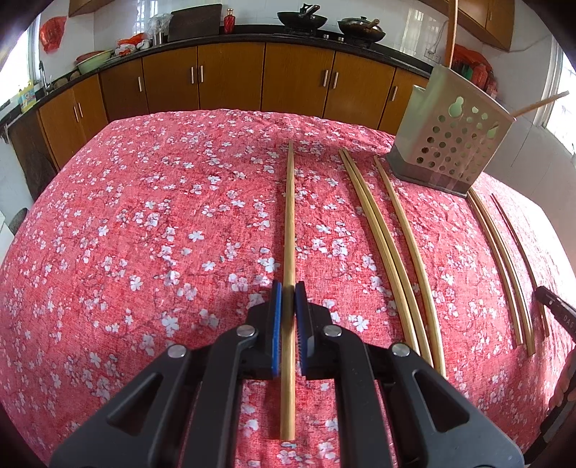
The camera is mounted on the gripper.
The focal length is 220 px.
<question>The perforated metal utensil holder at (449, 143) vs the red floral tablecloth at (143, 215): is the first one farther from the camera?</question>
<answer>yes</answer>
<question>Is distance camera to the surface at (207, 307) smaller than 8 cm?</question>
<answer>no</answer>
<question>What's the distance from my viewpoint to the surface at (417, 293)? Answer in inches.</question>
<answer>5.6 in</answer>
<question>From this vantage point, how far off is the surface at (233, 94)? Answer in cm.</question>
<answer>110.0 cm</answer>
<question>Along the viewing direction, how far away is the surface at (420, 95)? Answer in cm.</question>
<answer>17.0 cm</answer>
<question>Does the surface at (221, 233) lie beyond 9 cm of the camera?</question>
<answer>yes</answer>
